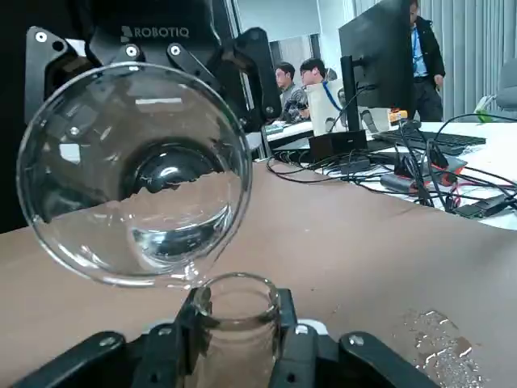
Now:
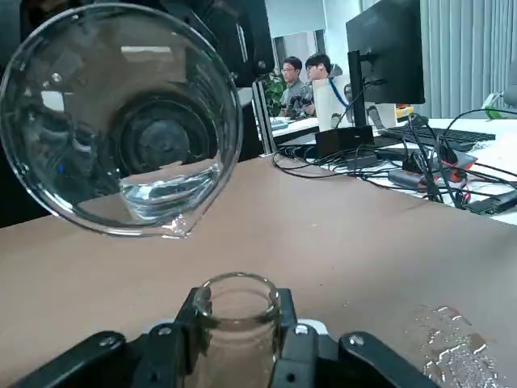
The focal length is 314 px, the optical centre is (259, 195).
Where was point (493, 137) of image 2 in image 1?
[483, 140]
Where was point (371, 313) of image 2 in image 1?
[360, 318]
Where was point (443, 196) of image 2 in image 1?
[434, 200]
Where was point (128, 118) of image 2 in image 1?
moved
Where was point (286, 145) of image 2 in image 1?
[281, 149]
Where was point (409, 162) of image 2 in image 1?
[401, 166]
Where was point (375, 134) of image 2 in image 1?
[368, 138]
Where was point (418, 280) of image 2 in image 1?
[407, 285]
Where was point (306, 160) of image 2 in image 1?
[300, 164]
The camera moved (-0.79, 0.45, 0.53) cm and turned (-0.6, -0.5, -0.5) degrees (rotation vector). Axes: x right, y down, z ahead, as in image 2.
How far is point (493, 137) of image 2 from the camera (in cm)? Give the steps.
Match in image 1: (483, 140)
Lens distortion: small
With the camera's turn undone = (483, 140) rotated by (0.6, 0.5, 0.5) degrees = (488, 138)
Parallax in x = 488 - 493 = -5 px, too small to triangulate
Estimated depth ≈ 83.9 cm
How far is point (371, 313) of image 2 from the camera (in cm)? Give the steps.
Match in image 1: (360, 318)
Lens distortion: small
With the camera's turn undone = (360, 318) rotated by (0.6, 0.5, 0.5) degrees = (362, 315)
Parallax in x = 362 - 371 = -9 px, too small to triangulate
Estimated depth ≈ 34.3 cm
